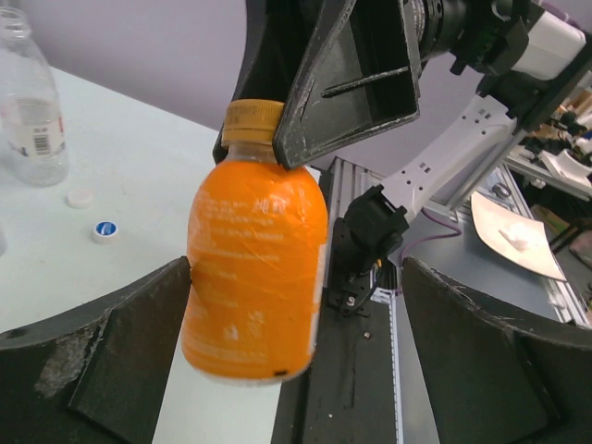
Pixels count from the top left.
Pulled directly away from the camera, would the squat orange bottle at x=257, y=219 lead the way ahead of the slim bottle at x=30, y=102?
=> no
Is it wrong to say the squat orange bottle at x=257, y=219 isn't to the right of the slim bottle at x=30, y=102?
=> yes
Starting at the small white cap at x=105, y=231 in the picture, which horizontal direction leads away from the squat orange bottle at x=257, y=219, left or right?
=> left
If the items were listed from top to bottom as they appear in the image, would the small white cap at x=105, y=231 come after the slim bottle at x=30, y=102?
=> yes
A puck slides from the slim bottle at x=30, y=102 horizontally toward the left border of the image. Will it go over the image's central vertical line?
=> no
